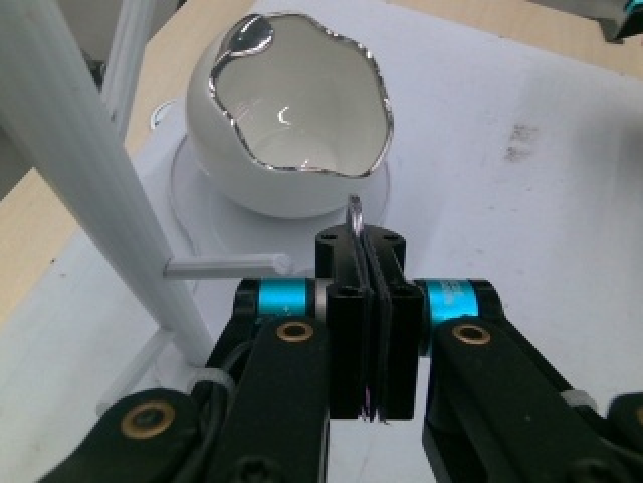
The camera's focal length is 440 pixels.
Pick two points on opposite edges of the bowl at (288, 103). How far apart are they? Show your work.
Physical span ≈ 13.3 cm
Edge pixels: (185, 115), (390, 115)
Span in pixels = 390 - 185 = 205 px
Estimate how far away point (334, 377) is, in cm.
8.4
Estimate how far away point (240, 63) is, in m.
0.26
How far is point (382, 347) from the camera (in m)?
0.08
